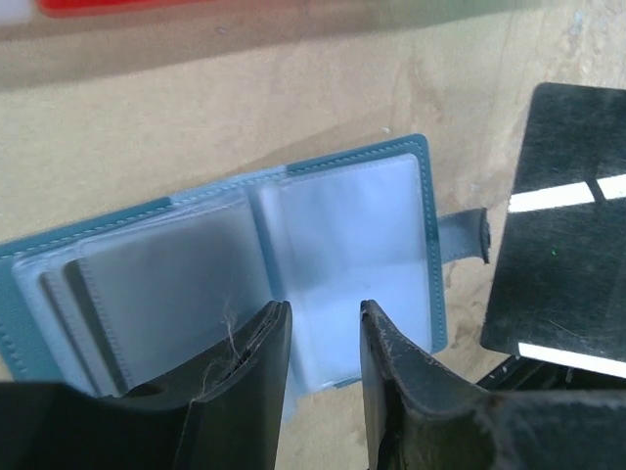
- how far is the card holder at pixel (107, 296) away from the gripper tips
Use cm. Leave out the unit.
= 6.9
